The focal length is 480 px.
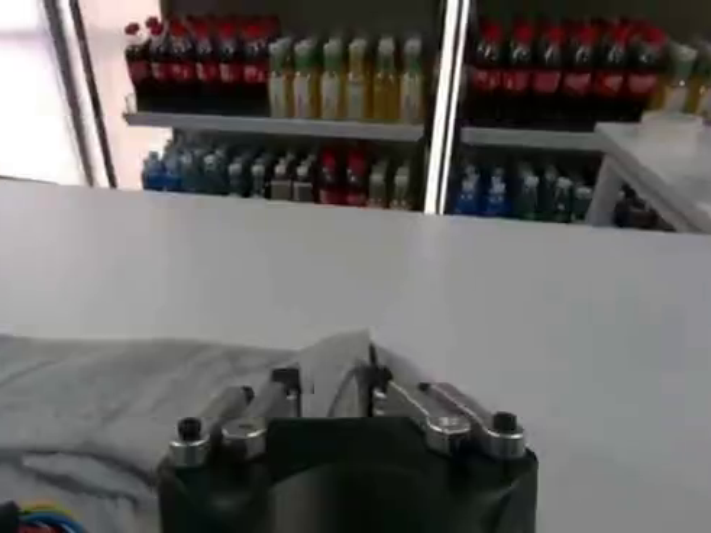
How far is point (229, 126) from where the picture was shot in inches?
52.81

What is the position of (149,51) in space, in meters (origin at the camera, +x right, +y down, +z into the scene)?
(-0.581, -0.606, 1.316)

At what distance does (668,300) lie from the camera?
1.531ft

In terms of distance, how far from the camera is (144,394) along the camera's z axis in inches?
12.77

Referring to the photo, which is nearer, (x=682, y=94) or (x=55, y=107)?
(x=682, y=94)

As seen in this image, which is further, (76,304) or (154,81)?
(154,81)

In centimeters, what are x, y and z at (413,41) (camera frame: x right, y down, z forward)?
(14.4, -57.0, 123.7)

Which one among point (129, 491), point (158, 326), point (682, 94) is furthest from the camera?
point (682, 94)

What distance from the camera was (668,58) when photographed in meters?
1.17

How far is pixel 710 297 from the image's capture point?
0.48 metres

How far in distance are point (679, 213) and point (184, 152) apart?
4.478ft

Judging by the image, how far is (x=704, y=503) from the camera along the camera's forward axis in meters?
0.28

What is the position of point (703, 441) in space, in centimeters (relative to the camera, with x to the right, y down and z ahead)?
(22.3, 11.3, 32.2)

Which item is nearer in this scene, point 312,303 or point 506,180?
point 312,303

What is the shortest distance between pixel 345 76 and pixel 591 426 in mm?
1146

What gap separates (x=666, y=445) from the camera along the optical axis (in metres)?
0.32

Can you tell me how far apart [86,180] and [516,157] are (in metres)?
1.95

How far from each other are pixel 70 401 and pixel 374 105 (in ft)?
3.74

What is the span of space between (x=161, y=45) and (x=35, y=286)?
1.10m

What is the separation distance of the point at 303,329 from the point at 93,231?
321mm

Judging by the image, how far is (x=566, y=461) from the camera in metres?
0.30

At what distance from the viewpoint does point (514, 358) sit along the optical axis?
38.3 centimetres

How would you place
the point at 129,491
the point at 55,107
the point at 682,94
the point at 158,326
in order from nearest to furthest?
1. the point at 129,491
2. the point at 158,326
3. the point at 682,94
4. the point at 55,107
